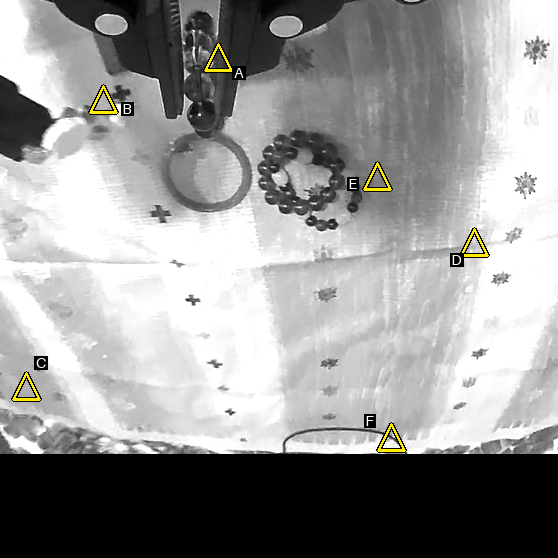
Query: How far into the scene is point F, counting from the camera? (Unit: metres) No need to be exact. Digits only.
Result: 0.57
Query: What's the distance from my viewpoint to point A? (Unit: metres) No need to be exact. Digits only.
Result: 0.09
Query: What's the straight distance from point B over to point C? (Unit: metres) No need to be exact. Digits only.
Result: 0.62
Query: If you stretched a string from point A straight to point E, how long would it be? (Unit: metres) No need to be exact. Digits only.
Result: 0.25
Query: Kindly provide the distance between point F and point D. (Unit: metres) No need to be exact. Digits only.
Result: 0.38
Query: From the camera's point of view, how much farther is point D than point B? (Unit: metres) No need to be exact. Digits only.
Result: 0.06
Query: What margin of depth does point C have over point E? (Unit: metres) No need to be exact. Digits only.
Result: 0.30
